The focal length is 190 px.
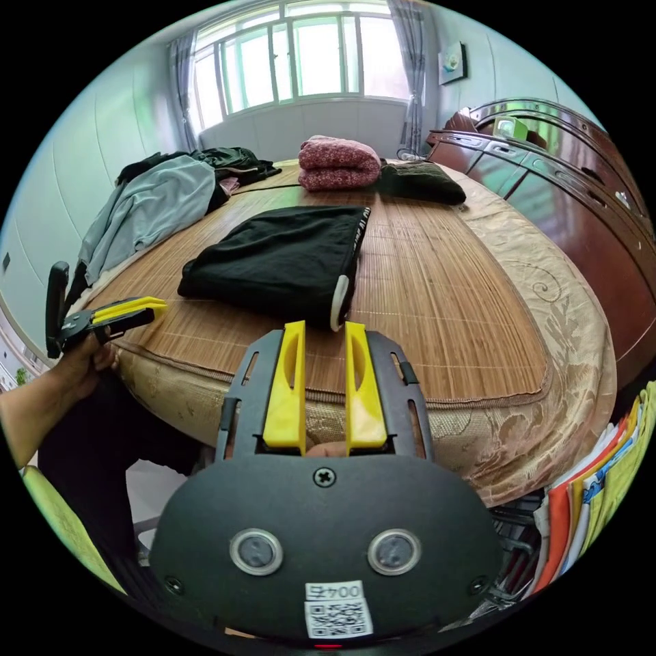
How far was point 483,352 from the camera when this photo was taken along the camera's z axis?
0.186 meters

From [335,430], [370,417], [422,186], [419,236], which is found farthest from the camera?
[422,186]

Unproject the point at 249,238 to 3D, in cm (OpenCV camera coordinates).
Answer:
(-13.5, -16.4, 29.7)

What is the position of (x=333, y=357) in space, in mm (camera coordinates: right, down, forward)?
(9, 27, 201)

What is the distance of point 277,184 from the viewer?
2.128ft

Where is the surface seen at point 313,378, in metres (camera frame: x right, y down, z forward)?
(-0.012, 0.046, 0.188)

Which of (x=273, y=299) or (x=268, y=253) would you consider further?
(x=268, y=253)

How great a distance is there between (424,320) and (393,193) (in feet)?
1.790

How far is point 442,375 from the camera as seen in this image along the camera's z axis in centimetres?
17.8

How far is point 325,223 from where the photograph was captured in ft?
0.954

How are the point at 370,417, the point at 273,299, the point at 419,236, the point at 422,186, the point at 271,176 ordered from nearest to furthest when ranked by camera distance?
the point at 370,417
the point at 273,299
the point at 419,236
the point at 422,186
the point at 271,176

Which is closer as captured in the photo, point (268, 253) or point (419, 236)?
point (268, 253)

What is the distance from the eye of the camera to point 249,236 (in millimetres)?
299

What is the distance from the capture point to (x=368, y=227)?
15.11 inches

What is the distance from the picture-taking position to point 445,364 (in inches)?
7.31

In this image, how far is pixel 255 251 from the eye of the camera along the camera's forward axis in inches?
10.73

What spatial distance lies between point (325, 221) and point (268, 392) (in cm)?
30.9

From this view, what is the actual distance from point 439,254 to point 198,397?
0.450 m

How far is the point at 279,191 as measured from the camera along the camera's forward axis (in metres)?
0.594

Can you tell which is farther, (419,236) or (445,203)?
(445,203)

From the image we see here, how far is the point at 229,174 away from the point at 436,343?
107.9cm

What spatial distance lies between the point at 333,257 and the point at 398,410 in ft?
0.696

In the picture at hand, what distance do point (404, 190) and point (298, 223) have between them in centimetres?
45.2
